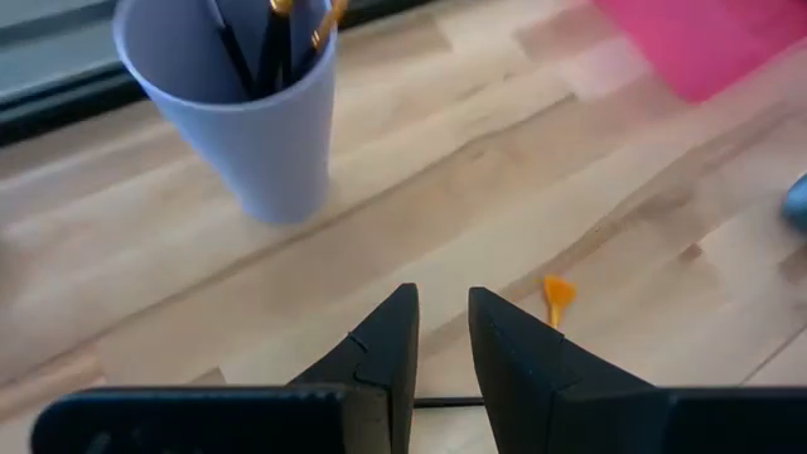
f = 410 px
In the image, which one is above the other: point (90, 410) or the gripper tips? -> The gripper tips.
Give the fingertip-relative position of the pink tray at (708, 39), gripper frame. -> Right: 26.5 cm, up: 9.4 cm, forward: 31.4 cm.
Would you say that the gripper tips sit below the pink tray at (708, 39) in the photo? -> Yes.
